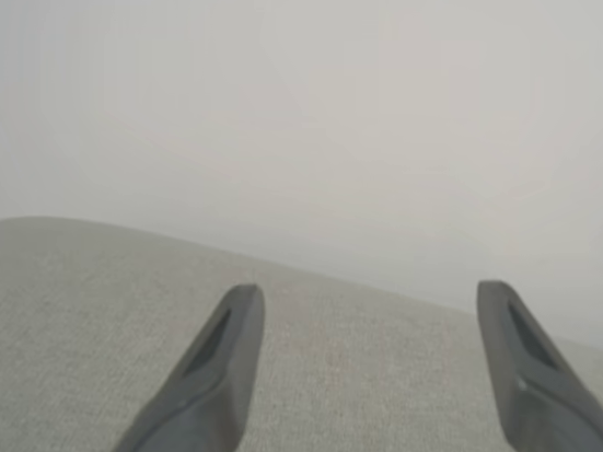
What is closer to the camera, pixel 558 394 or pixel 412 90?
pixel 558 394

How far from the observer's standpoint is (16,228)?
1.704ft

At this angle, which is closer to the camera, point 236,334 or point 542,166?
point 236,334

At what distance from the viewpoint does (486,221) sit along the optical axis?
2.237ft

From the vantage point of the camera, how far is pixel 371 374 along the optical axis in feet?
1.248

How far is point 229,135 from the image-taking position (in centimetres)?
69.4

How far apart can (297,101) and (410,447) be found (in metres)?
0.448

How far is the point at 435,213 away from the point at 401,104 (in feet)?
0.495

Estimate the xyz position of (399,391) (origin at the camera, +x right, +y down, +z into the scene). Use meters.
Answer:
(0.068, 0.114, 0.367)

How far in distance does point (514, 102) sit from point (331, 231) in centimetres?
28.6

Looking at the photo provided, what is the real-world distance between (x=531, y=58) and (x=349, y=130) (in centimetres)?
23.1

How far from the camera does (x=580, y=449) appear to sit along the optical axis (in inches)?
2.60

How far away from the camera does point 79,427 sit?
1.010 ft

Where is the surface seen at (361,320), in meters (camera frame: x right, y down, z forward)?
(0.050, 0.079, 0.448)

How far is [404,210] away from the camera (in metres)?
0.694

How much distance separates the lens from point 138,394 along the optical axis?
334 millimetres

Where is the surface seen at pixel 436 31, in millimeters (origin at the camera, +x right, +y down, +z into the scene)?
(152, -222, 593)

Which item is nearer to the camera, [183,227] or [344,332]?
[344,332]

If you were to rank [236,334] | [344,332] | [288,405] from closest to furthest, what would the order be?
[236,334] → [288,405] → [344,332]

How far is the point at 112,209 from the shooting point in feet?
2.505

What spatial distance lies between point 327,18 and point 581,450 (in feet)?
1.984

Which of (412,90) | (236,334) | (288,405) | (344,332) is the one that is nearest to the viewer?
(236,334)

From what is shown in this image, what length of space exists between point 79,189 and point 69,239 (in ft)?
0.920
